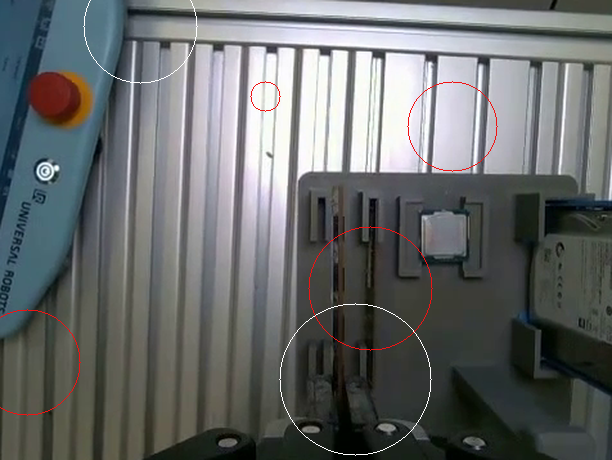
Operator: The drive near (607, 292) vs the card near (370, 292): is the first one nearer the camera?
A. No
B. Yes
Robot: B. Yes
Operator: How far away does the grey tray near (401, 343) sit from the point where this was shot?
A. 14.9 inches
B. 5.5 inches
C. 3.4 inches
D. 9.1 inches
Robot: A. 14.9 inches
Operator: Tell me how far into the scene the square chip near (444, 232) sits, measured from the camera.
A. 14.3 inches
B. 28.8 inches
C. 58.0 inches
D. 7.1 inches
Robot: A. 14.3 inches
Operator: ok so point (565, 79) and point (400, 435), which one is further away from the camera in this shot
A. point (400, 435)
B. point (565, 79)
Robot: B. point (565, 79)
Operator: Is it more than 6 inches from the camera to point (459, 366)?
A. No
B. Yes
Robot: B. Yes
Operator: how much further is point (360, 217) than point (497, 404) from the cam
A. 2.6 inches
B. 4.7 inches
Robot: A. 2.6 inches
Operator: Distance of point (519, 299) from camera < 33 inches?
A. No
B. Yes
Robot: B. Yes
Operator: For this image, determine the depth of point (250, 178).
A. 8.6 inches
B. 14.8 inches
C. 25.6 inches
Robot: B. 14.8 inches
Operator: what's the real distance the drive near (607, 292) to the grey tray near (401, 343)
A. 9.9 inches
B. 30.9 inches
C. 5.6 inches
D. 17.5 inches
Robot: C. 5.6 inches
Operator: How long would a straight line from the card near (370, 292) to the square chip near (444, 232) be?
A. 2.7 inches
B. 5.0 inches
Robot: A. 2.7 inches
